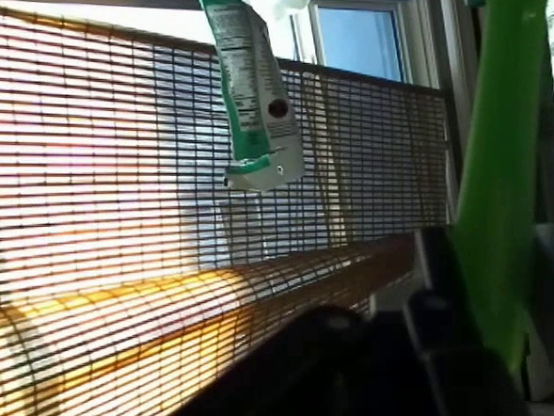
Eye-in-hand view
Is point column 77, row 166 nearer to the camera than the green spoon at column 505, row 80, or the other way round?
The green spoon at column 505, row 80

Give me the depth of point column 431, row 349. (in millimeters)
107mm

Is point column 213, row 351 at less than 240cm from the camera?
Yep

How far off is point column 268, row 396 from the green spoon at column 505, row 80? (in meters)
0.095m

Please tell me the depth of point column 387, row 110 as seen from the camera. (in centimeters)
190.3cm

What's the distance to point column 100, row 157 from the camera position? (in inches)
51.9in

